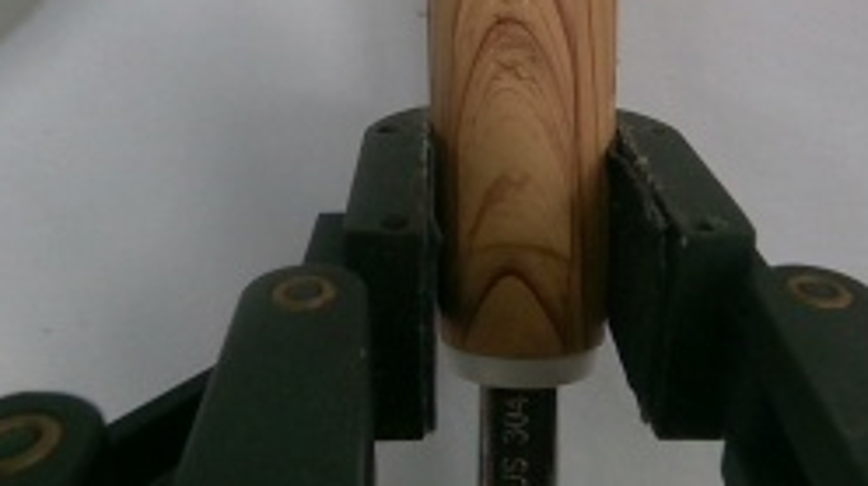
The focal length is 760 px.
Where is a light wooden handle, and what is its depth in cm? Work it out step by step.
Pixel: (523, 47)
Opposite edges: (428, 45), (614, 45)
Span in pixels = 614 - 428 = 186 px
Real span ≈ 2.1 cm
Depth = focal length · real span / span in pixels = 760 · 2.1 / 186 = 8.6 cm
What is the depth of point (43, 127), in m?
0.116
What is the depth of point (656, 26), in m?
0.120
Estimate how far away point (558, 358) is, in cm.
8.5
